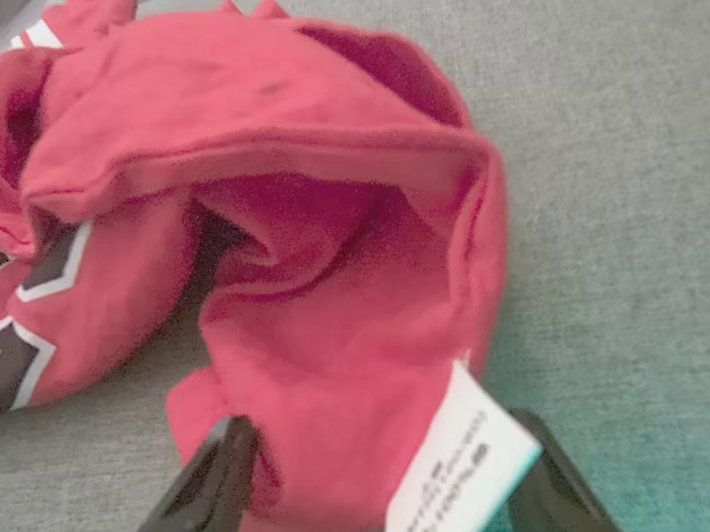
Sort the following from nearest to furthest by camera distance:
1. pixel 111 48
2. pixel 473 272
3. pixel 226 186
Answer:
1. pixel 473 272
2. pixel 226 186
3. pixel 111 48

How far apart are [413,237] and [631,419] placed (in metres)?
0.052

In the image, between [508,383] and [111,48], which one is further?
[111,48]

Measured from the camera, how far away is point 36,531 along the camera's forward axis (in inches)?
5.22

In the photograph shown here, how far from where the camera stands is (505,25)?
201 mm

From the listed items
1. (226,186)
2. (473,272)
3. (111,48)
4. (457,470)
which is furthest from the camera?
(111,48)

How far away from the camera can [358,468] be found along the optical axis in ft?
0.320

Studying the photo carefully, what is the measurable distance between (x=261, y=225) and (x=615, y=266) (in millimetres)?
73

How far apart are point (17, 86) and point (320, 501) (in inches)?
5.69

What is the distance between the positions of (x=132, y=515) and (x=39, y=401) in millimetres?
39

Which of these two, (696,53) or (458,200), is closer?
(458,200)

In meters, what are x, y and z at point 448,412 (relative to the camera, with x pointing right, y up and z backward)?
(0.013, -0.021, -0.085)

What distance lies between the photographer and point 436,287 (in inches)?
4.40

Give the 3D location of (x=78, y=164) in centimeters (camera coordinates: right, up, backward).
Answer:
(-5.4, 1.9, -12.7)

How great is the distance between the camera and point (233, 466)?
9.3 centimetres

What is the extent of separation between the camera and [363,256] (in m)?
0.126

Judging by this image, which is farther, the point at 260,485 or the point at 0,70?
the point at 0,70

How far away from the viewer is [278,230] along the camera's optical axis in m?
0.125

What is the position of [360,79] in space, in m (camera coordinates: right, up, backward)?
(0.001, 0.032, -0.116)

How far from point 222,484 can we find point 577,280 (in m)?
0.083

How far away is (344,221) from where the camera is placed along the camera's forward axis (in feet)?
0.414

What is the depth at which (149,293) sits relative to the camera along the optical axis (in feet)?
0.441

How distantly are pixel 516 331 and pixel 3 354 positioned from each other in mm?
121
